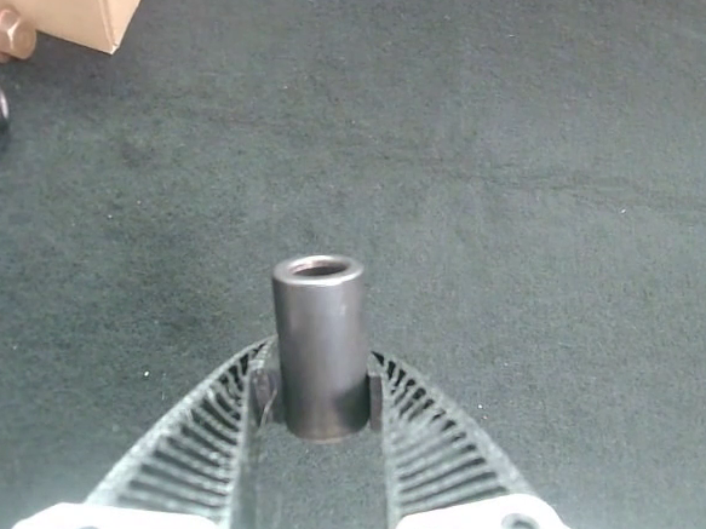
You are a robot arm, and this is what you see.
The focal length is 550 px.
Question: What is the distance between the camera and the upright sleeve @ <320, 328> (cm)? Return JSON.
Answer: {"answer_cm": 10.9}

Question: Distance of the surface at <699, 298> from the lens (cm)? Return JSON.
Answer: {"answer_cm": 25.7}

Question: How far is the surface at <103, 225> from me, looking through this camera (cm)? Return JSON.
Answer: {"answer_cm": 19.5}

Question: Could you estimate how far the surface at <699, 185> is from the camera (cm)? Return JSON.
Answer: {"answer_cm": 28.3}

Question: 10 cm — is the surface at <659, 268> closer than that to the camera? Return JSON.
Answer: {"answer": false}

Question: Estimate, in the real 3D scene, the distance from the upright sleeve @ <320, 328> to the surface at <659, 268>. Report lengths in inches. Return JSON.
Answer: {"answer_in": 8.2}

